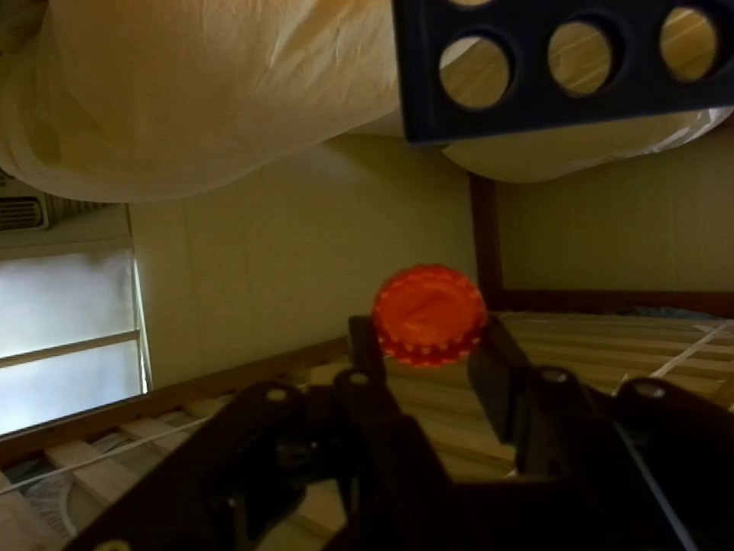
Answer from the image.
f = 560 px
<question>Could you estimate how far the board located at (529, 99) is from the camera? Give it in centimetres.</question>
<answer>18.9 centimetres</answer>
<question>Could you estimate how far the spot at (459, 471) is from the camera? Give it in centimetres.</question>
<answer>87.5 centimetres</answer>
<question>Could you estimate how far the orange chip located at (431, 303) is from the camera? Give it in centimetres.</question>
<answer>16.6 centimetres</answer>
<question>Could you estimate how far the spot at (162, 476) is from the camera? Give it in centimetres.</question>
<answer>9.3 centimetres</answer>
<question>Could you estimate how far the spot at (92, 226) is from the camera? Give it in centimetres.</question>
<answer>122.3 centimetres</answer>
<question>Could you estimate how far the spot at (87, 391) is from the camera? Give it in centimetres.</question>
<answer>121.7 centimetres</answer>
